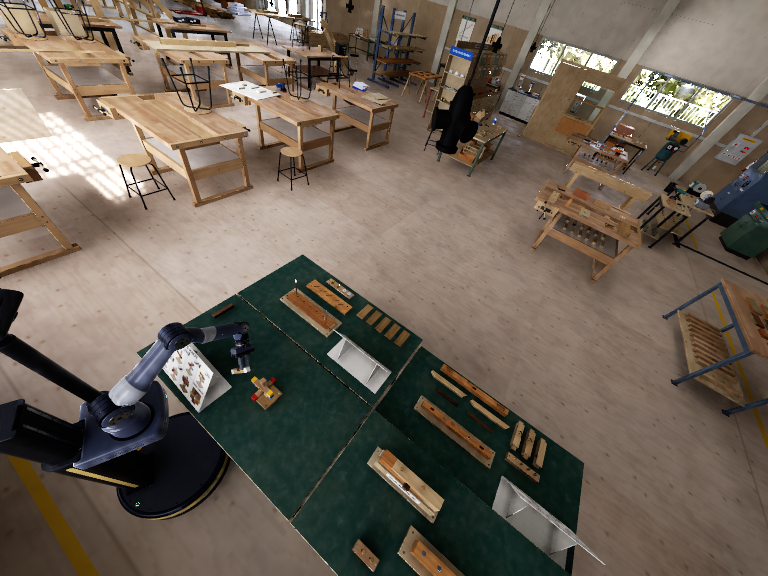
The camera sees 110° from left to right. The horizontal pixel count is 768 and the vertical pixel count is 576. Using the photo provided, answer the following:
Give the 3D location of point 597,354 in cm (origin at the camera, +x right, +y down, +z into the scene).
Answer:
(269.8, 84.0, 341.0)

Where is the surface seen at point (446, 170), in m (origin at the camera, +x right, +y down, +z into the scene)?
(1.453, -2.732, 6.274)

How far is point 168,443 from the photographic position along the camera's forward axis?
1774 mm

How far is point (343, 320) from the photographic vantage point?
2.053 meters

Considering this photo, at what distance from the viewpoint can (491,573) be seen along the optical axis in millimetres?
1267

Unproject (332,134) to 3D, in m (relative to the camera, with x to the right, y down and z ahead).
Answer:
(-0.954, -2.842, 4.996)

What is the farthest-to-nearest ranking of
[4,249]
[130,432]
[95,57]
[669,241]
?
[669,241] → [95,57] → [4,249] → [130,432]

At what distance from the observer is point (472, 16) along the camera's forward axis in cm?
1078.2

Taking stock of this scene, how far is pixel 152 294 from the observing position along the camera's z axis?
2.729 meters

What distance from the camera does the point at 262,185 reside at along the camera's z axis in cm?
438.2

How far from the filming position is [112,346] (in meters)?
2.333

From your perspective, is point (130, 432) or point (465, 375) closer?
point (130, 432)

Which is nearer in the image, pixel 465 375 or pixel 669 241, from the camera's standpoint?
pixel 465 375

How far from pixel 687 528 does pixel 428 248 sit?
3.759 metres

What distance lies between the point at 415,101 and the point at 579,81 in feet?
16.657

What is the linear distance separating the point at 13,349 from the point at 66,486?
5.279 ft

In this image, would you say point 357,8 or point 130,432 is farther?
point 357,8

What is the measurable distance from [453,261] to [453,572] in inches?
133.50

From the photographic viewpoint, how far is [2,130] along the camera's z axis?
12.261ft

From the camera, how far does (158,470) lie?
66.03 inches

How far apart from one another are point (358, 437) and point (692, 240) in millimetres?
9225

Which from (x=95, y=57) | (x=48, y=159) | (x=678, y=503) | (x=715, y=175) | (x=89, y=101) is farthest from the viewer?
(x=715, y=175)

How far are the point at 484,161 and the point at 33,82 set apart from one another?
375.68 inches
